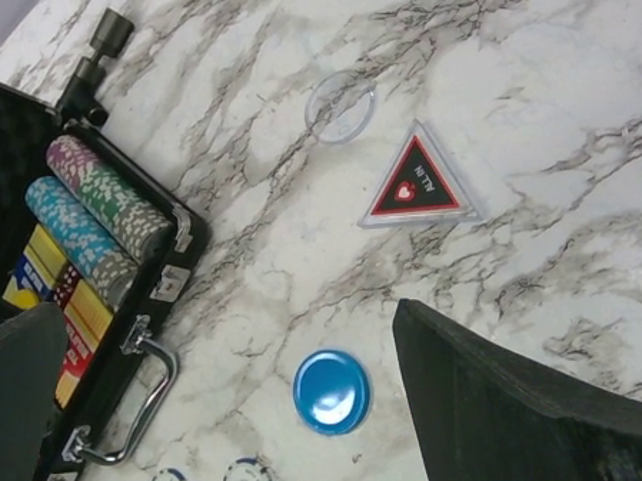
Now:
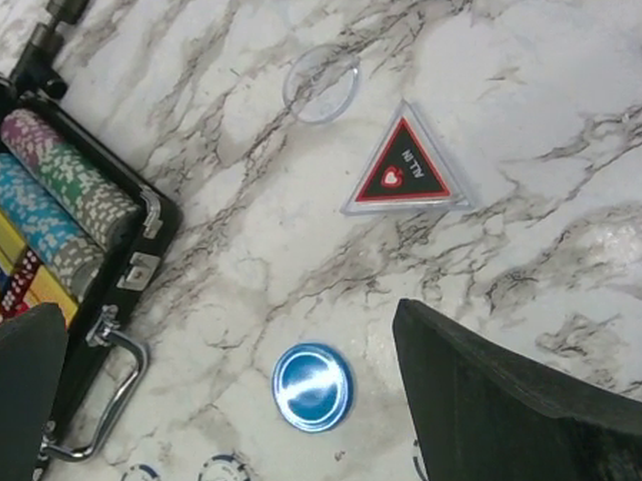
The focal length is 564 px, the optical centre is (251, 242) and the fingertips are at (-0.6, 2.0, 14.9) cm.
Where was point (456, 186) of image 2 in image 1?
[466, 199]
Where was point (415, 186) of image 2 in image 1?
[427, 200]
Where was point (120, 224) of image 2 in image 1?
[153, 238]
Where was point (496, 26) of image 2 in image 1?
[502, 49]
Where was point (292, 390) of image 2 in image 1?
[312, 395]
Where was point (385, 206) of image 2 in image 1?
[399, 219]
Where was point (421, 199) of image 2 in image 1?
[432, 212]
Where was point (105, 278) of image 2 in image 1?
[138, 289]
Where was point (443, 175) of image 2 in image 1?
[454, 189]
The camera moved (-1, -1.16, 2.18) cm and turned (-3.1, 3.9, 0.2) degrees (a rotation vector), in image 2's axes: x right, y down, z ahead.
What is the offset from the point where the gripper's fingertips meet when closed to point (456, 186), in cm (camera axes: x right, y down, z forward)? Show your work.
Same point in image 1: (466, 199)
Lens distortion: small
Corrected for the turn = (466, 199) rotated by (3.1, -3.9, -0.2) degrees = (424, 169)
Disparity in x = 424 − 456 = -32 px
Pixels from centre = 424 − 251 = 173 px
Depth = (focal length × move right − pixels from centre × move ahead) ÷ disparity = (564 × (-1) − 173 × 2.18) ÷ (-32) = (-564 − 377.14) ÷ (-32) = -941.14 ÷ (-32) = 29.4 cm
Right of the camera = (x − centre x) × depth ÷ focal length = (456 − 251) × 29.4 ÷ 564 = 10.7 cm
Down from the camera = (y − centre y) × depth ÷ focal length = (186 − 242) × 29.4 ÷ 564 = -2.9 cm
Offset = (right, down, depth) − fingertips = (10.7, -2.9, 29.4) − (-0.6, 2.0, 14.9) = (11.3, -4.9, 14.5) cm
Is that point where the fingertips would close? no
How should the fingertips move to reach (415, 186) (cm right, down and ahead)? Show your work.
Same point in image 1: (427, 200)
Lens distortion: small
Corrected for the turn = (427, 200) rotated by (3.1, -3.9, -0.2) degrees = (386, 170)
Disparity in x = 386 − 415 = -29 px
Pixels from centre = 386 − 251 = 135 px
Depth = (focal length × move right − pixels from centre × move ahead) ÷ disparity = (564 × (-1) − 135 × 2.18) ÷ (-29) = (-564 − 294.3) ÷ (-29) = -858.3 ÷ (-29) = 29.6 cm
Right of the camera = (x − centre x) × depth ÷ focal length = (415 − 251) × 29.6 ÷ 564 = 8.6 cm
Down from the camera = (y − centre y) × depth ÷ focal length = (186 − 242) × 29.6 ÷ 564 = -2.9 cm
Offset = (right, down, depth) − fingertips = (8.6, -2.9, 29.6) − (-0.6, 2.0, 14.9) = (9.2, -4.9, 14.7) cm
Is that point where the fingertips would close? no
